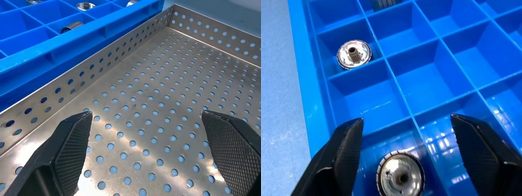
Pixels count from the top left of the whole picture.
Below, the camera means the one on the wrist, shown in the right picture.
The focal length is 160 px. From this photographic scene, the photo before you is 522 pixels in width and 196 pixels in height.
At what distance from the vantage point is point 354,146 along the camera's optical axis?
8.3 cm

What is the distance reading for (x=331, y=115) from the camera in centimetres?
11.7

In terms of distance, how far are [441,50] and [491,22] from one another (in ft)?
0.187

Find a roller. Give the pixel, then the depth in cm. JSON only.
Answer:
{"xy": [401, 178], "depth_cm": 11.9}

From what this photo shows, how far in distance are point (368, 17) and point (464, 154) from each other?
160mm

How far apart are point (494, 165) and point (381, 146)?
0.102 meters

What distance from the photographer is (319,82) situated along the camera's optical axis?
0.122m

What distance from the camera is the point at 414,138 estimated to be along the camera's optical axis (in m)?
0.143

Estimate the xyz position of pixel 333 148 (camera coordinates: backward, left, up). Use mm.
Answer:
(-68, 25, -21)

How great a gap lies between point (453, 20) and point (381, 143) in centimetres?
18.0

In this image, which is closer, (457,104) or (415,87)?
(457,104)

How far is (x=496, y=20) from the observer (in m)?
0.161

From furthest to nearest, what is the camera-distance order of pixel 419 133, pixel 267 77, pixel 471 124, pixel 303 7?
pixel 267 77
pixel 303 7
pixel 419 133
pixel 471 124

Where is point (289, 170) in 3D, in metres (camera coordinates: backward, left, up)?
(-0.166, 0.107, -0.074)

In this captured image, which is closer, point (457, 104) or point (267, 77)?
point (457, 104)

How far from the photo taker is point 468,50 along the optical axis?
19.0cm

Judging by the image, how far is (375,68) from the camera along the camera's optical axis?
15.9cm

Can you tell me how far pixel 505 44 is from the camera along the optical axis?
0.153m
